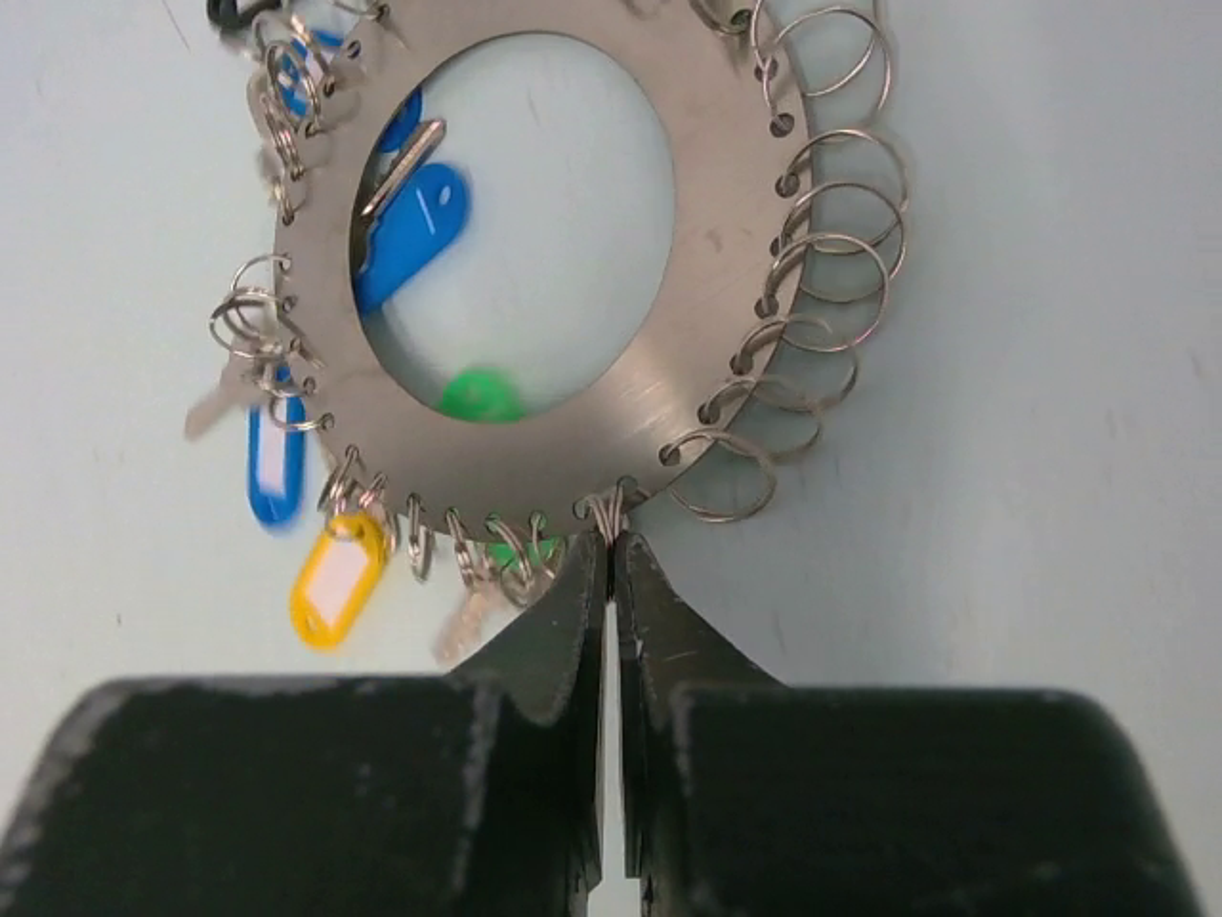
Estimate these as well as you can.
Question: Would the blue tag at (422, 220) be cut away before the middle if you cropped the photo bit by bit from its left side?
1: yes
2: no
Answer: 1: yes

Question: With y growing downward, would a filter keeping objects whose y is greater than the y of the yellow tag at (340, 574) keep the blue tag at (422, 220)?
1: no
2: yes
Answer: 1: no

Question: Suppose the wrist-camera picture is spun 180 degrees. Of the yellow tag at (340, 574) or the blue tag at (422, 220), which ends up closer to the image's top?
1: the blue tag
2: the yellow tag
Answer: 2: the yellow tag

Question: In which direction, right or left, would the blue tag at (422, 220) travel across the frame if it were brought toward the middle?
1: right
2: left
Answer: 1: right

